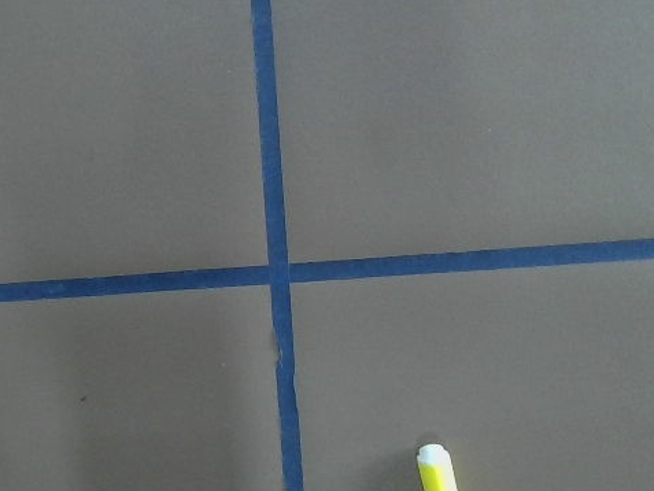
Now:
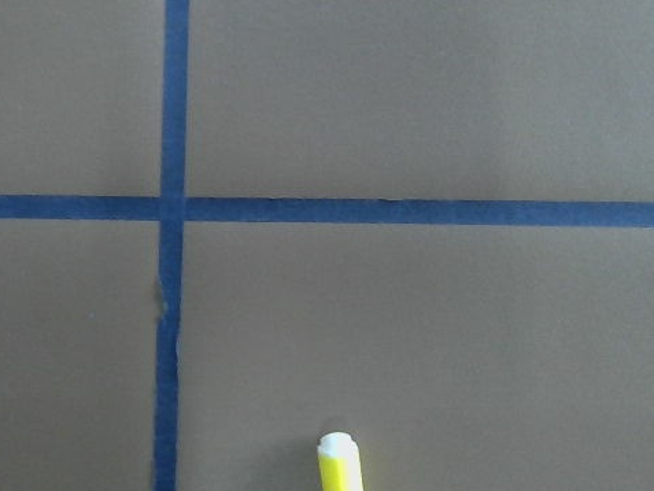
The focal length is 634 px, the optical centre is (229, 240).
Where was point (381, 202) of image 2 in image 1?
[450, 254]
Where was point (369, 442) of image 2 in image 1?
[458, 450]
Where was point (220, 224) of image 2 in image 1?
[319, 283]
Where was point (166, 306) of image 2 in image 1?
[282, 352]
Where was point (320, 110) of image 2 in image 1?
[393, 184]
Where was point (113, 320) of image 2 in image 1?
[240, 366]
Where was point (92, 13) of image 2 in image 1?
[201, 123]
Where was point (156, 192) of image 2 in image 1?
[265, 262]
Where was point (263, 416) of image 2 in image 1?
[369, 435]
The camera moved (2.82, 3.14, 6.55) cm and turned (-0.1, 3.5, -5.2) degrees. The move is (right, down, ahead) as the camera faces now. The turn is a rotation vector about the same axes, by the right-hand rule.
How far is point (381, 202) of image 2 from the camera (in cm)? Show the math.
Match in image 1: (450, 254)
Lens distortion: small
Without the rotation = (450, 254) rotated by (0.1, -3.5, 5.2) degrees = (405, 270)
Shift in y = 270 - 202 = 68 px
Pixels from centre = 270 - 240 = 30 px
Depth = (focal length · move down - pixels from centre · move ahead) / shift = (634 · 3.14 - 30 · 6.55) / 68 = (1990.76 - 196.5) / 68 = 1794.26 / 68 = 26.4 cm
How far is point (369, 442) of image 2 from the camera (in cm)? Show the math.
Match in image 1: (458, 450)
Lens distortion: small
Without the rotation = (458, 450) rotated by (0.1, -3.5, 5.2) degrees = (396, 463)
Shift in x = 396 - 369 = 27 px
Pixels from centre = 396 - 229 = 167 px
Depth = (focal length · move right - pixels from centre · move ahead) / shift = (634 · 2.82 - 167 · 6.55) / 27 = (1787.88 - 1093.85) / 27 = 694.03 / 27 = 25.7 cm
